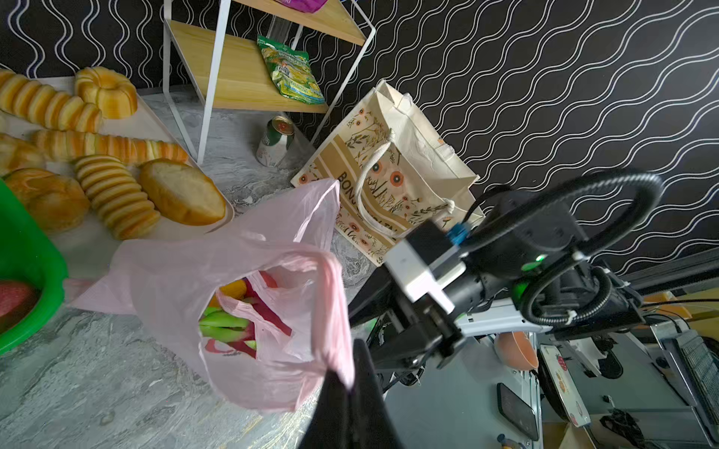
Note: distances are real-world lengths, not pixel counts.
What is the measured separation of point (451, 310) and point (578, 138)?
1.600 ft

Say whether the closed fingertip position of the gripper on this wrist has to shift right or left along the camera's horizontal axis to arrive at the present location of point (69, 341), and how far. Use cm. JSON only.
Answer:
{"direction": "left", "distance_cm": 36.3}

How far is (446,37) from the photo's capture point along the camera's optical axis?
0.537 meters

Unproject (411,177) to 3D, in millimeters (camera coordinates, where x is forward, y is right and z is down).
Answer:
(466, 108, -56)

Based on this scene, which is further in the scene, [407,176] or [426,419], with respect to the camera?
[426,419]

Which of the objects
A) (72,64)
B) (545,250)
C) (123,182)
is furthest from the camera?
(72,64)

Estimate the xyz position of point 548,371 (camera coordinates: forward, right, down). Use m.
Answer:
(1.419, 1.103, 0.854)

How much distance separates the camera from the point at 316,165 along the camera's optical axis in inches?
24.14

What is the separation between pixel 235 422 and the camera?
0.374 meters

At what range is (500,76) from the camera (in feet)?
1.690

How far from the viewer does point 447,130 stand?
2.010ft

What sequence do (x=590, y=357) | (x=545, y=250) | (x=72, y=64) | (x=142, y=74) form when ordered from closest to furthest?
1. (x=545, y=250)
2. (x=72, y=64)
3. (x=142, y=74)
4. (x=590, y=357)

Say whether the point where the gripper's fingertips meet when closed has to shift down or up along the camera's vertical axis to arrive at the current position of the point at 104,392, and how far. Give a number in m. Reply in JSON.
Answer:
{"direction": "down", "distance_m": 0.166}

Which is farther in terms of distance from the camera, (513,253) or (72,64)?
(72,64)

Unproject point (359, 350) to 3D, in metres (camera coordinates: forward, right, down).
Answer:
(0.084, 0.002, 0.044)

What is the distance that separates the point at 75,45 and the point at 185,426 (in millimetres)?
613

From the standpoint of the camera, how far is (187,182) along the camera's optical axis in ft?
1.457

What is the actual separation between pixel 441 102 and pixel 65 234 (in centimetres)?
72.3

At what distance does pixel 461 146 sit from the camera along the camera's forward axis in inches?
24.03

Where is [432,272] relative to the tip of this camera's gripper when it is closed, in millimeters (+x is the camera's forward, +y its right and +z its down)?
(79, 56, -11)

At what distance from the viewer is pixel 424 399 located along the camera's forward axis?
0.567m

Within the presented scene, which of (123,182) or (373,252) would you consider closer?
(123,182)

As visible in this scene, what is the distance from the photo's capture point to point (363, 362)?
7.8 cm

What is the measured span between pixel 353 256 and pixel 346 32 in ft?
1.529

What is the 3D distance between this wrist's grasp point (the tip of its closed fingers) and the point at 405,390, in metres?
0.571

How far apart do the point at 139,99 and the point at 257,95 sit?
0.833 feet

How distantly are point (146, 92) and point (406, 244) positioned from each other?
2.270 feet
